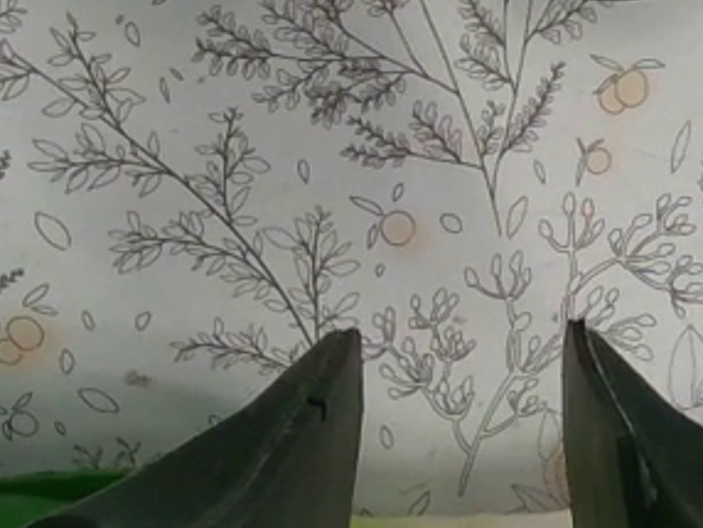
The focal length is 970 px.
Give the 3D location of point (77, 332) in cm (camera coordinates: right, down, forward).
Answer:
(-6.6, 1.7, 24.6)

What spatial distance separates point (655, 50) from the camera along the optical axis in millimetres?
237

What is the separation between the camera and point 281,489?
0.089 metres

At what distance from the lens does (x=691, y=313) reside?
0.860 ft

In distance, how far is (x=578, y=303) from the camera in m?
0.258

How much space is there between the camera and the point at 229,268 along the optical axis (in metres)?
0.245

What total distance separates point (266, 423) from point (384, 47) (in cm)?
14.4

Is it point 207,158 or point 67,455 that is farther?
point 67,455

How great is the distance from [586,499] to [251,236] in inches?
5.57

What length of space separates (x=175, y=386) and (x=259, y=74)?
0.270 ft

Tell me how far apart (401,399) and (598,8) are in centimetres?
11.4

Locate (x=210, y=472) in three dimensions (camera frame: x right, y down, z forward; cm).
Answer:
(-1.3, 1.9, 9.3)

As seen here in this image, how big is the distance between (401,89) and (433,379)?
0.257 feet

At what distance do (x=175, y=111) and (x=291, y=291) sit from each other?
2.07 inches

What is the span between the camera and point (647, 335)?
0.863ft

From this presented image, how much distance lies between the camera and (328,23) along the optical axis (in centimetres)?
22.8

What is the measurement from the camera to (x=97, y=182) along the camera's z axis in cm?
23.5

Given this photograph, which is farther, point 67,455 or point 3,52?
point 67,455

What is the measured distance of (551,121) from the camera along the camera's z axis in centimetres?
24.1

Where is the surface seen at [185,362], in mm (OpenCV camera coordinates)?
(-41, 25, 251)
